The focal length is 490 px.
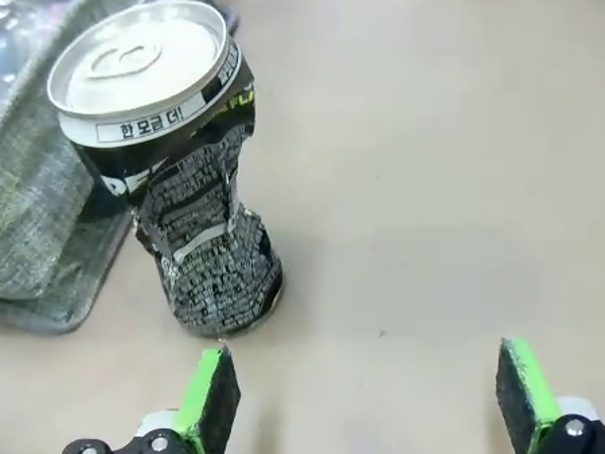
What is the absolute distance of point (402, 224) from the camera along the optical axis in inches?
9.34

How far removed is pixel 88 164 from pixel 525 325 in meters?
0.182

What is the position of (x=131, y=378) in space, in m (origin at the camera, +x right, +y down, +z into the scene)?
(-0.081, 0.070, 0.212)

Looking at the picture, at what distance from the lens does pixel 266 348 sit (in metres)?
0.211

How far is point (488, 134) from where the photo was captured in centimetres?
26.3

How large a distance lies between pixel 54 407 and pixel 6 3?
0.862ft

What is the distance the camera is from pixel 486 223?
0.230 m

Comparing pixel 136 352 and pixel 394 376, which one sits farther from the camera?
pixel 136 352

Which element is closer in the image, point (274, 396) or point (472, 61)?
point (274, 396)

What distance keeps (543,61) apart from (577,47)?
0.038 meters

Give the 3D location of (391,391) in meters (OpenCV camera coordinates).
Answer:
(0.036, 0.068, 0.191)

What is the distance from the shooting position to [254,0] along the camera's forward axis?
38.8cm

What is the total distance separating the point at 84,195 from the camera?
0.721 ft

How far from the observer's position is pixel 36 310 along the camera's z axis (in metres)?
0.224

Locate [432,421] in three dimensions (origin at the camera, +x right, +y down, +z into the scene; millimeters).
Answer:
(51, 78, 181)

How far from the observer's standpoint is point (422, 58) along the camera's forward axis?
1.018 feet

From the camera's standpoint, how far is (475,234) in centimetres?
22.7

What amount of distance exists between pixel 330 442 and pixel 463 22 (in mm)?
303

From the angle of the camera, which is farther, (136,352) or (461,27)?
(461,27)

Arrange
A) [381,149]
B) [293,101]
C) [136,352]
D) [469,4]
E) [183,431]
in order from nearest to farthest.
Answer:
[183,431] < [136,352] < [381,149] < [293,101] < [469,4]

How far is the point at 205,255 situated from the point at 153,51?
0.254ft

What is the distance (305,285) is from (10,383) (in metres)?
0.167

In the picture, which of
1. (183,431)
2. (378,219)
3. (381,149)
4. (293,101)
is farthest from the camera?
(293,101)
